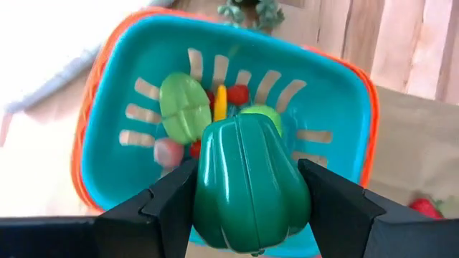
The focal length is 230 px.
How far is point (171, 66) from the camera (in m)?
0.235
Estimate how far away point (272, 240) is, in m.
0.081
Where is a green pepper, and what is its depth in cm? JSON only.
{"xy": [249, 188], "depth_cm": 8.3}
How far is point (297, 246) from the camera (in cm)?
18.0
